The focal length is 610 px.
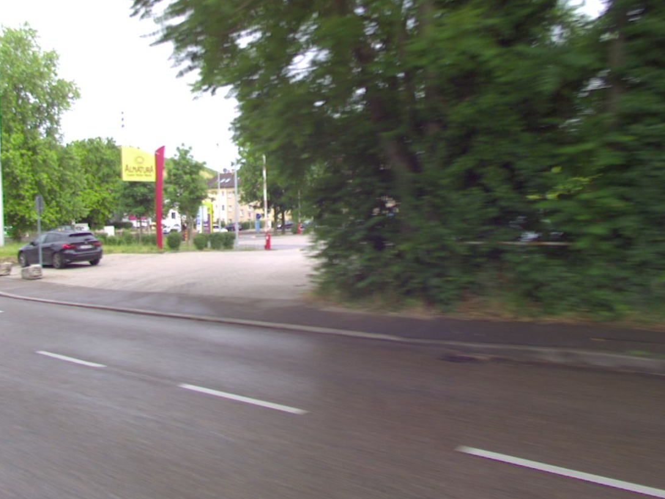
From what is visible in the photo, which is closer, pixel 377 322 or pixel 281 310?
pixel 377 322

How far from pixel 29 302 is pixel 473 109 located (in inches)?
407

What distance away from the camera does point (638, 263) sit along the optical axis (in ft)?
28.4

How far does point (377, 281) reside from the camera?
10.4 meters

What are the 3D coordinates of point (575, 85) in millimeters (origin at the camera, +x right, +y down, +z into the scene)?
(3691, -2453, 9900)

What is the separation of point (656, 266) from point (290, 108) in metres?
5.38

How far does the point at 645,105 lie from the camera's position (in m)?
8.39

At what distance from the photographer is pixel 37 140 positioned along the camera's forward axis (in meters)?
43.2

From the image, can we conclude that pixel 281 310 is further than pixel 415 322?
Yes

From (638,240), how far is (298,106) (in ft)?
16.1

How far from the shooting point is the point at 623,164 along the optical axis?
879 cm

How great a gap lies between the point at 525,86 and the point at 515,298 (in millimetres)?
2988

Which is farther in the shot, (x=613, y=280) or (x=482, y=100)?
(x=482, y=100)

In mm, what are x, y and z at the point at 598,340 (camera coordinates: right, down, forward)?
(2964, 988, 7358)

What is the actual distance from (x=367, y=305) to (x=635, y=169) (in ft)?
13.7

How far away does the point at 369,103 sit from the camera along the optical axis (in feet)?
35.3

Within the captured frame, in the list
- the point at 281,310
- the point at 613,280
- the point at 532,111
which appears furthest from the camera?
the point at 281,310

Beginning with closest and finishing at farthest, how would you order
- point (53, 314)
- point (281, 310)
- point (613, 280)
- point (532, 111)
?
point (613, 280)
point (532, 111)
point (281, 310)
point (53, 314)

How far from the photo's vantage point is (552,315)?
871 cm

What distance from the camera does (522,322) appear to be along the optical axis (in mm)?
8499

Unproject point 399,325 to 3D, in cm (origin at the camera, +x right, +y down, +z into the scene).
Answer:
(92, 104, 890)

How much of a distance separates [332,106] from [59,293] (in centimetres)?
846

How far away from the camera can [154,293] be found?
1336 cm
